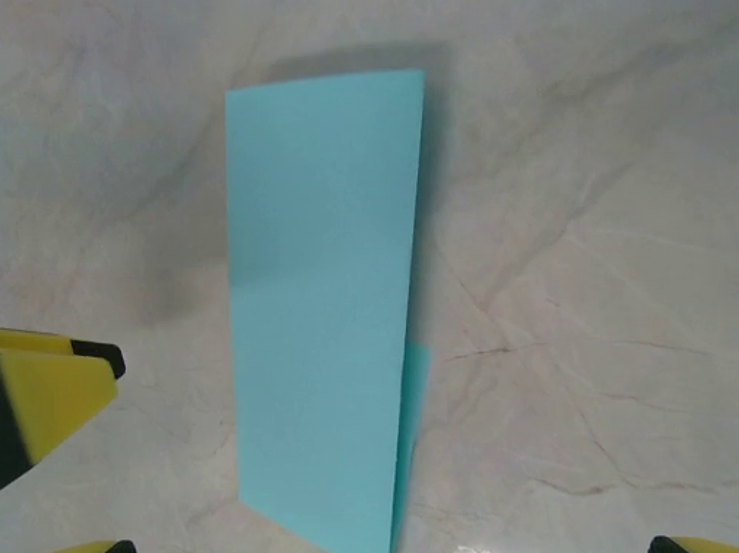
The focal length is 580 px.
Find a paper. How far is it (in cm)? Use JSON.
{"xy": [323, 149], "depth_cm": 22.8}
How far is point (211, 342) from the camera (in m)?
0.306
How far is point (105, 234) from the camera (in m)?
0.372
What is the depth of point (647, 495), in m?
0.171
